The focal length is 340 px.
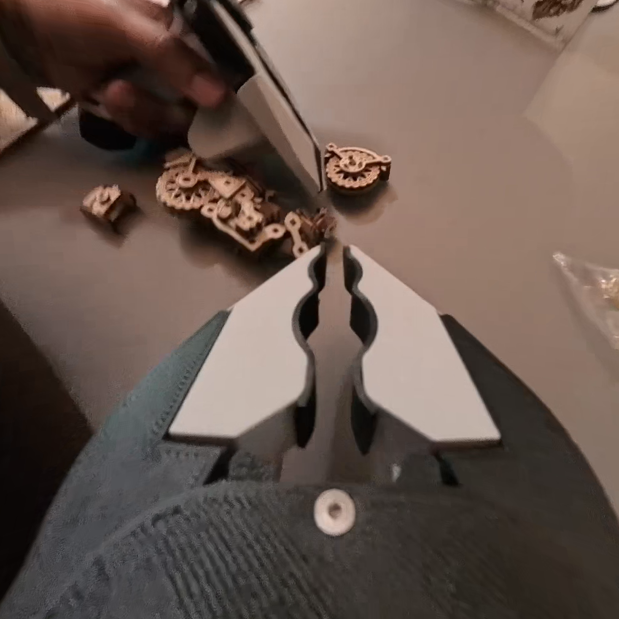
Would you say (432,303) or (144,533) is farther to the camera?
(432,303)

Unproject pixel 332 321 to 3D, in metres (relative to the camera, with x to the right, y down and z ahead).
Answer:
(0.014, 0.005, 0.191)

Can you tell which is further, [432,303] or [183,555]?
[432,303]

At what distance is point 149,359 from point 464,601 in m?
0.179

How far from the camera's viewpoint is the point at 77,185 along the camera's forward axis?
0.760ft

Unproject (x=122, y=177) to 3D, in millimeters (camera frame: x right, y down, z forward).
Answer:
(-123, -91, 232)

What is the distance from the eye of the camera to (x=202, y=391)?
0.077 meters

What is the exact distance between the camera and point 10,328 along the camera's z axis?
201mm

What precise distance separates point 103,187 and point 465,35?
0.314 meters

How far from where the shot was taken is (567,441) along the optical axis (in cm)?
6.2

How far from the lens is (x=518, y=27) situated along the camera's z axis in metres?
0.264

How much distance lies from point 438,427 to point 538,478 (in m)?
0.017

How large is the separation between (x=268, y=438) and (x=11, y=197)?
0.263m

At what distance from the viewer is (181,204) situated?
190 mm

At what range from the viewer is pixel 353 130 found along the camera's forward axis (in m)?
0.236

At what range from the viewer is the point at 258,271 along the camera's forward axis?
0.204m

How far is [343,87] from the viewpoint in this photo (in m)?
0.251

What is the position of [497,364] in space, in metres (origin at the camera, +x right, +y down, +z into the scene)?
(0.044, 0.012, 0.077)

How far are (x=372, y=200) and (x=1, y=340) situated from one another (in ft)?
0.736
